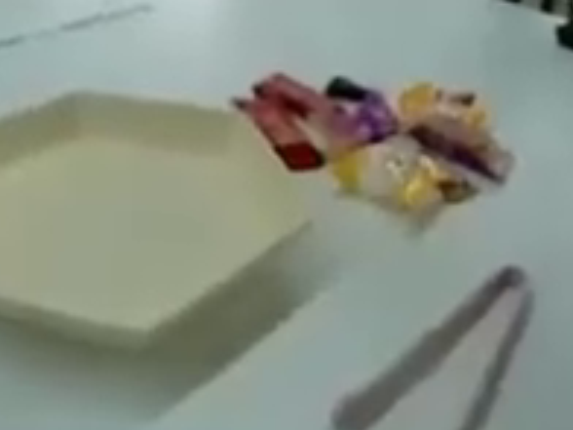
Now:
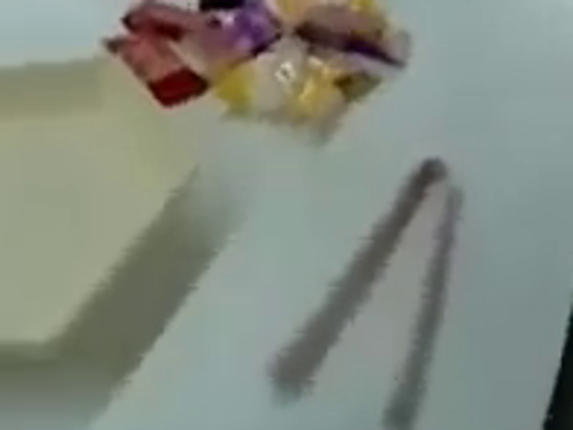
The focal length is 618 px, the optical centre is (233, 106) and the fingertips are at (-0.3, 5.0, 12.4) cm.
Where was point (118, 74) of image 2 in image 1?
[246, 131]
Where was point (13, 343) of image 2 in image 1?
[112, 327]
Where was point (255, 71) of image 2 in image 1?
[370, 158]
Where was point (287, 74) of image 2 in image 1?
[399, 166]
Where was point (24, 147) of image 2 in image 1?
[145, 172]
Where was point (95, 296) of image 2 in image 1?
[194, 305]
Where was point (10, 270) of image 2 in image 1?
[113, 270]
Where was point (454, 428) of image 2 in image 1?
out of view
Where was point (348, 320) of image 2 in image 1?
[412, 387]
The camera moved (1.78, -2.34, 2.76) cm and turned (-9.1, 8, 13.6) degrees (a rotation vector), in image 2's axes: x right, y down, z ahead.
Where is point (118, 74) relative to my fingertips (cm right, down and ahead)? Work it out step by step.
In image 1: (246, 131)
Lens distortion: small
With the camera's turn undone = (246, 131) rotated by (9.1, -8, -13.6) degrees = (154, 40)
Shift in x = 154 - 118 = 36 px
Pixels from centre = 154 - 233 = -79 px
Depth = (focal length * move right - pixels from centre * move ahead) / shift = (618 * 1.78 - (-79) * 2.76) / 36 = (1100.04 - (-218.04)) / 36 = 1318.08 / 36 = 36.6 cm
Right of the camera = (x - centre x) * depth / focal length = (118 - 233) * 36.6 / 618 = -6.8 cm
Down from the camera = (y - centre y) * depth / focal length = (74 - 106) * 36.6 / 618 = -1.9 cm
Offset = (right, down, depth) - fingertips = (-6.8, -1.9, 36.6) - (-0.3, 5.0, 12.4) = (-6.5, -6.9, 24.2) cm
Between the fingers? no
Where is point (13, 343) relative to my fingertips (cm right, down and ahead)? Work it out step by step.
In image 1: (112, 327)
Lens distortion: too large to triangulate
Depth ~ 20.6 cm
Right of the camera ~ -8.1 cm
Down from the camera ~ 8.8 cm
Offset = (right, down, depth) - fingertips = (-8.1, 8.8, 20.6) - (-0.3, 5.0, 12.4) = (-7.8, 3.8, 8.2) cm
Between the fingers? no
